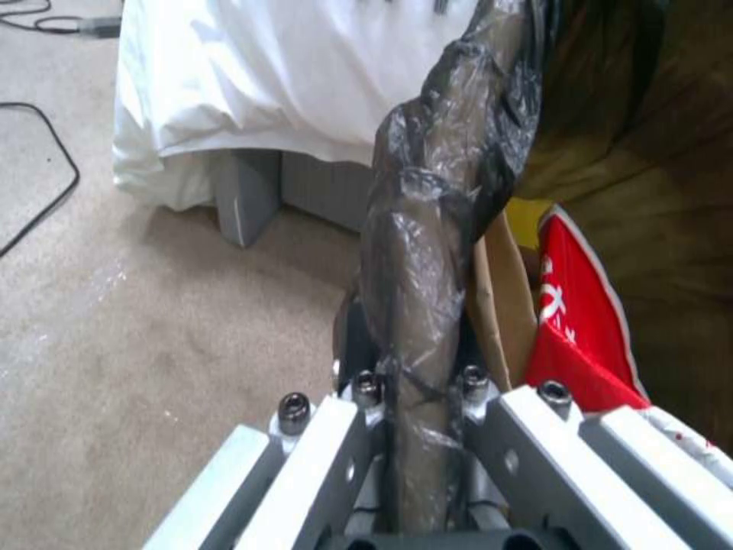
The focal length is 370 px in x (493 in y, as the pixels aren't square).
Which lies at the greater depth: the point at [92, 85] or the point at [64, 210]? the point at [92, 85]
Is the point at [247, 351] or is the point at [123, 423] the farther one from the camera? the point at [247, 351]
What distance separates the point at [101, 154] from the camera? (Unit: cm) 73.2 cm
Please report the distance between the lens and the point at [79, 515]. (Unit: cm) 38.3 cm
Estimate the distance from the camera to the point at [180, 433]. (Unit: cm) 44.0 cm
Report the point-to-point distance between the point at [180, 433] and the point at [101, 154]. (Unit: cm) 52.6 cm
